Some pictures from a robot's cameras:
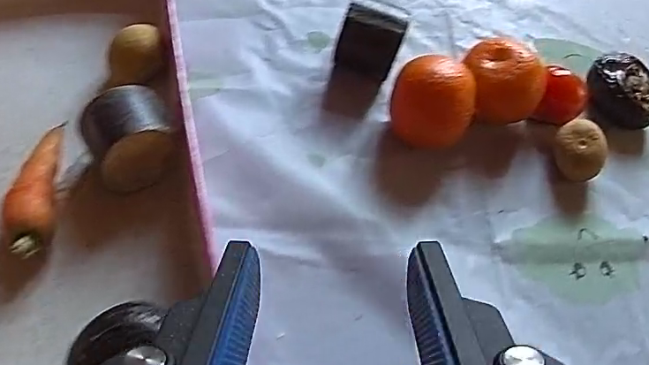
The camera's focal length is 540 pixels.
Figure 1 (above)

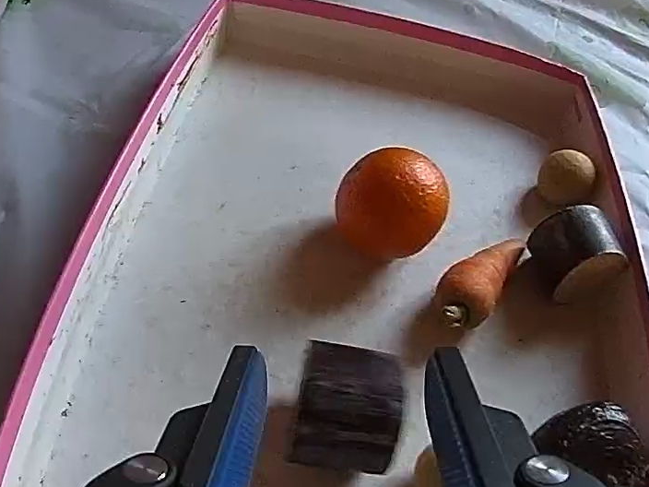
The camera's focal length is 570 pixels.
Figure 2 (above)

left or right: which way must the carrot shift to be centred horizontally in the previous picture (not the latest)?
right
